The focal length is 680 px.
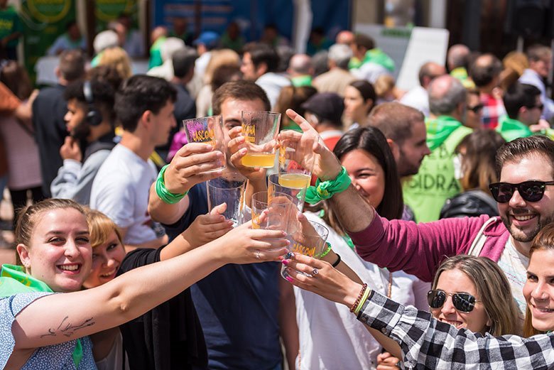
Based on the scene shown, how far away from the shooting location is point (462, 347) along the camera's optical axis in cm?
210

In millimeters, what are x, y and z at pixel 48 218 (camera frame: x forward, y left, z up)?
(2635, 882, -129)

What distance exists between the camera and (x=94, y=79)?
6.14m

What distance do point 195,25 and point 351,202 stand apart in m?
13.1

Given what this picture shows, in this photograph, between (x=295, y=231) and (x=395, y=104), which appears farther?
(x=395, y=104)

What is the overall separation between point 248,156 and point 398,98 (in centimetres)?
760

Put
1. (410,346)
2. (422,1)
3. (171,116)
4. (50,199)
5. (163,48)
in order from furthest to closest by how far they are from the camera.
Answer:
(422,1) → (163,48) → (171,116) → (50,199) → (410,346)

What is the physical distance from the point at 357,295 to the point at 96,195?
2.34m

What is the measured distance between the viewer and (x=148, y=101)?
417 centimetres

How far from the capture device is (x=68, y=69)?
23.1 feet

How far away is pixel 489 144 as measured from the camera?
4.63 meters

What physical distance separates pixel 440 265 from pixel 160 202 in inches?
44.2

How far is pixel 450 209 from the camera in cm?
433

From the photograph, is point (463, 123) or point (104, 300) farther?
point (463, 123)

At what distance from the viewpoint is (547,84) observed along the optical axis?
9.56 meters

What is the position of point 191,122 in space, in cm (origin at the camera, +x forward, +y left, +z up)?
(247, 31, 23)

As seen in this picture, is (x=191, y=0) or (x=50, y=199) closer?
(x=50, y=199)

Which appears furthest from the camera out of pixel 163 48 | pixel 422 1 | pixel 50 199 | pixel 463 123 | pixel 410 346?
pixel 422 1

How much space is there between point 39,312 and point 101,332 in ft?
1.52

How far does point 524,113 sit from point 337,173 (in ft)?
14.4

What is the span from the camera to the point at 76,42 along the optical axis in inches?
551

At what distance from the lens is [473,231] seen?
2873 millimetres

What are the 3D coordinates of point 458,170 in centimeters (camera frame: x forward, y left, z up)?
(528, -140, 12)
